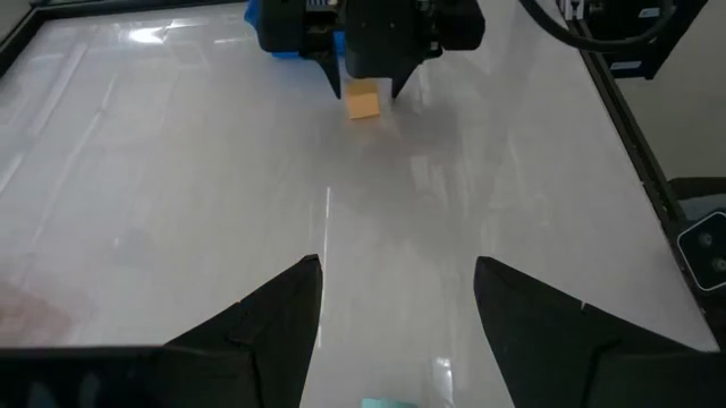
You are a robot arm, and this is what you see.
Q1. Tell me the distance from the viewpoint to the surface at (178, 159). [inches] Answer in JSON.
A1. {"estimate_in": 14.5}

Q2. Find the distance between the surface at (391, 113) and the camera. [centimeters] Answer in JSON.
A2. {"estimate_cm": 37.0}

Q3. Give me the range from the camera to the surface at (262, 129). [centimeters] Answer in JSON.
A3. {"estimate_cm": 37.7}

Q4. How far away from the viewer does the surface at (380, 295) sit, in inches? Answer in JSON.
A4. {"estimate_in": 10.8}

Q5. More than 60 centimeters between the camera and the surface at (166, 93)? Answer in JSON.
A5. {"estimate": false}

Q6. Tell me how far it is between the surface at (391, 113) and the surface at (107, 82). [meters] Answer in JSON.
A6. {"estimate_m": 0.360}

